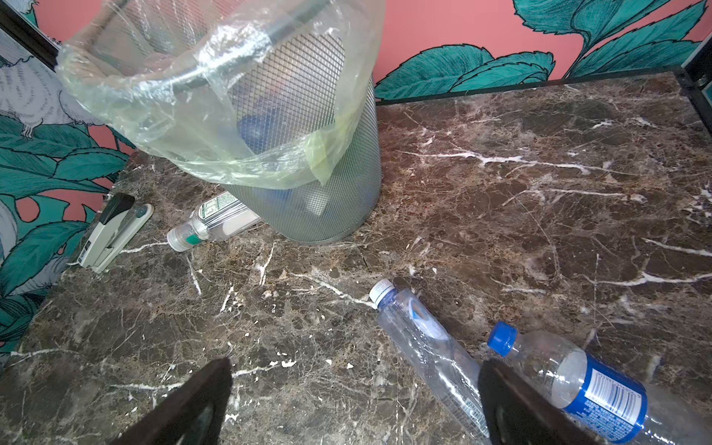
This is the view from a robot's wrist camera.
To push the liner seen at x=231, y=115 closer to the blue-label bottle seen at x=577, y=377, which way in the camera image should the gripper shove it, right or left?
Right.

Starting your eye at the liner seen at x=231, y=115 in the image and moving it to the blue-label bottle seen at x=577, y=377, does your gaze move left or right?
Right.

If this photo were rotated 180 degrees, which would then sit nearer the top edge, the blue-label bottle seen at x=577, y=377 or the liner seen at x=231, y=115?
The blue-label bottle.

